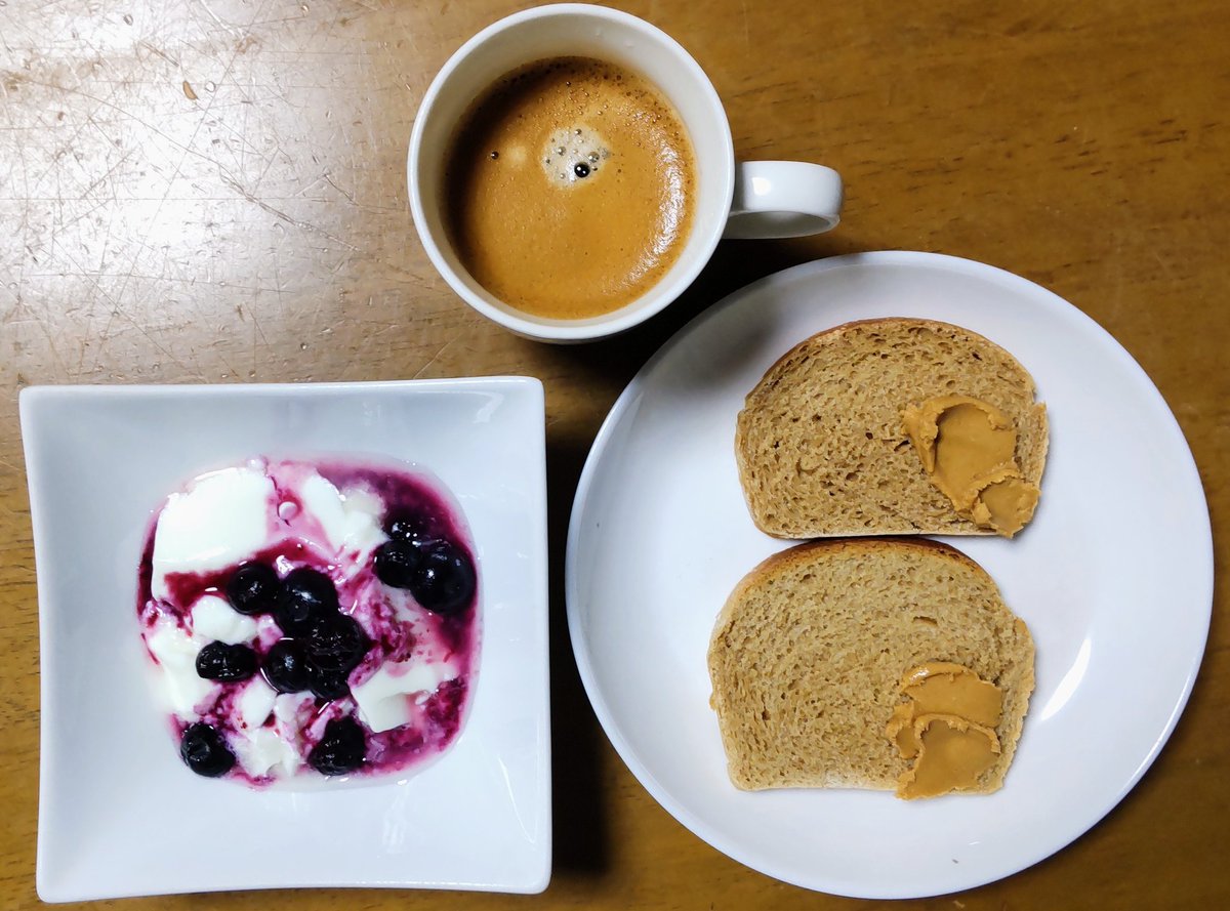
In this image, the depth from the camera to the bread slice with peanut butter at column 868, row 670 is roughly 40.1 cm.
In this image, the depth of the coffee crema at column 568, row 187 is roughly 34.9 cm.
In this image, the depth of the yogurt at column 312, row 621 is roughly 36.8 cm.
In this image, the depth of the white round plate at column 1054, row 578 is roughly 40.3 cm.
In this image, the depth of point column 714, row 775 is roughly 39.9 cm.
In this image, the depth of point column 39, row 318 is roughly 40.3 cm.
